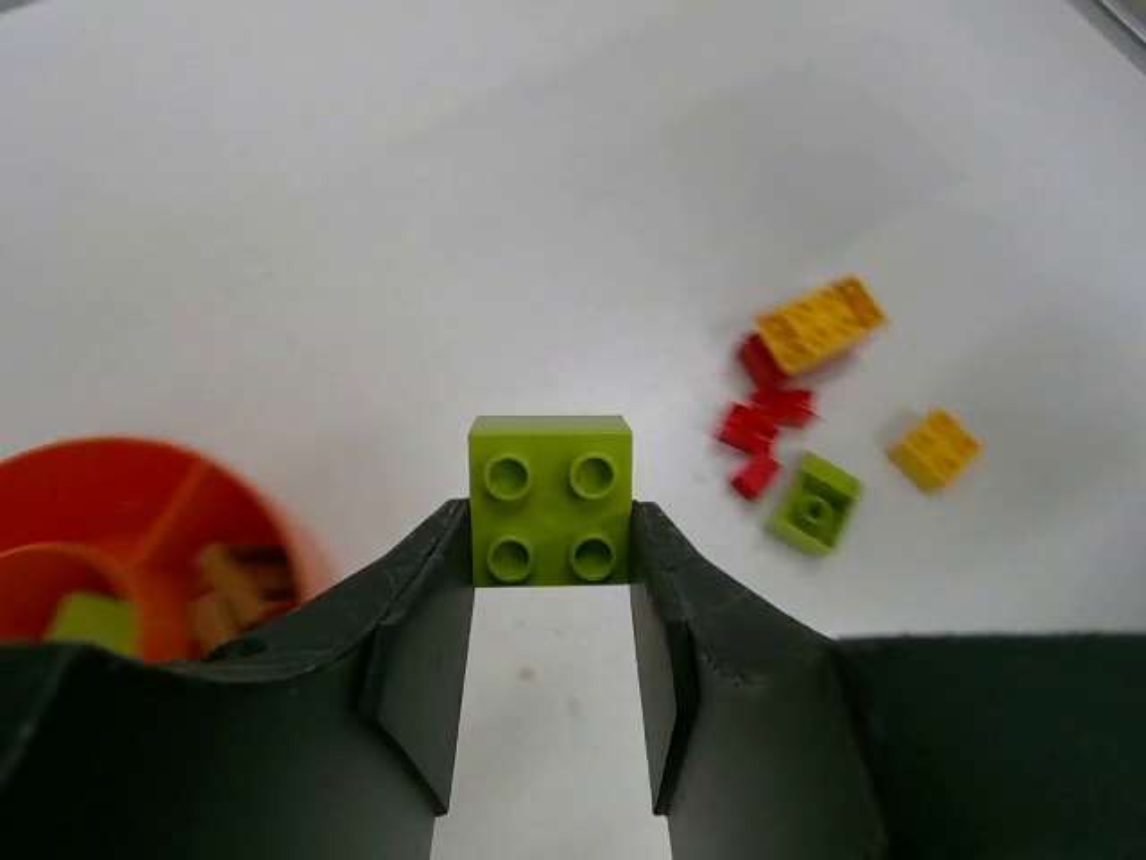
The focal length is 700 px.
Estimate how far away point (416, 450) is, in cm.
35.3
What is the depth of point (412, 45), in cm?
43.2
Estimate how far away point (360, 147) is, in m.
0.405
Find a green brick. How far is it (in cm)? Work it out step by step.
Position in the image: (550, 475)
Edge pixels: (471, 500), (631, 500)
Span in the image = 631 − 471 = 160 px
Physical span ≈ 3.1 cm
Depth = focal length × physical span / span in the image = 700 × 3.1 / 160 = 13.6 cm
